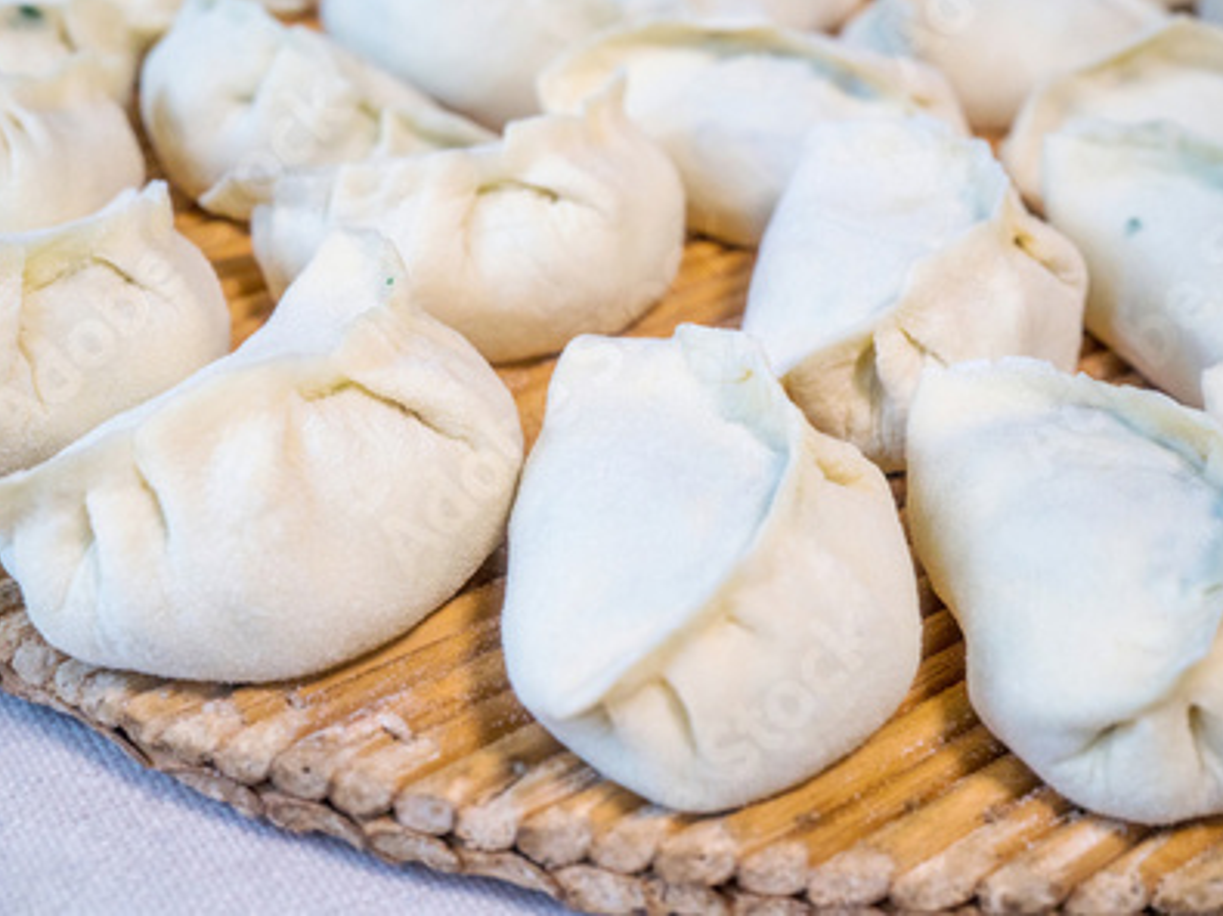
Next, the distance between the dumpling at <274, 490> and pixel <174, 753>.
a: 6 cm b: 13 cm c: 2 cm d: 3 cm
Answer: d: 3 cm
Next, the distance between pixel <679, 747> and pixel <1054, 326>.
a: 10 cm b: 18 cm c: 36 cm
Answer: a: 10 cm
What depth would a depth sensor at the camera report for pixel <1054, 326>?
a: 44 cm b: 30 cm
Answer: b: 30 cm
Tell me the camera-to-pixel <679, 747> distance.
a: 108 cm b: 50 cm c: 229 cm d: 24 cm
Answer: d: 24 cm
